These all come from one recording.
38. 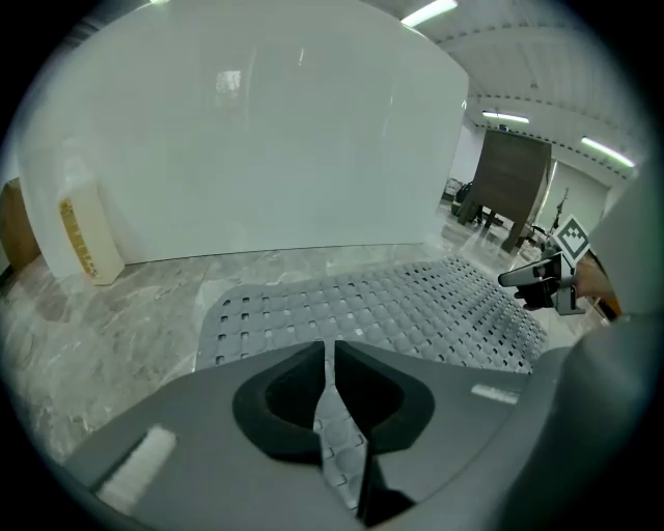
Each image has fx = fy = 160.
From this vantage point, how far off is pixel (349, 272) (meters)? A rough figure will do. 0.30 m
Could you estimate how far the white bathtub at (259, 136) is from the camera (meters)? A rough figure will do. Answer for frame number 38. 0.19 m
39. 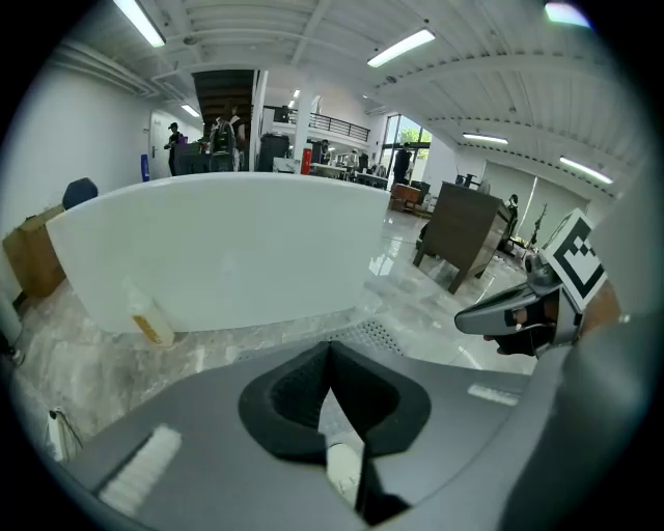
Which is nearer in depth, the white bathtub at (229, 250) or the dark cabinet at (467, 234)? the white bathtub
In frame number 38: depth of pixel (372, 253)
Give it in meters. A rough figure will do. 0.37 m
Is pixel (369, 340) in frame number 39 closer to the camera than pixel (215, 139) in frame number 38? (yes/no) no
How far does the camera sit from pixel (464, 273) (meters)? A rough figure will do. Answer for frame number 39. 0.94 m
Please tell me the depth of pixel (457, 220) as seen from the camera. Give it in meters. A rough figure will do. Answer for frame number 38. 1.11 m
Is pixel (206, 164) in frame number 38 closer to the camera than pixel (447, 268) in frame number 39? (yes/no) yes
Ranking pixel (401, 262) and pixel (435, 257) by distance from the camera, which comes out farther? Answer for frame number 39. pixel (435, 257)
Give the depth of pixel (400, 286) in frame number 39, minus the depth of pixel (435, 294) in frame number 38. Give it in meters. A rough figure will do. 0.74 m
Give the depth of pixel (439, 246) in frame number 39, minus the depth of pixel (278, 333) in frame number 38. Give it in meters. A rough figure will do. 0.92 m
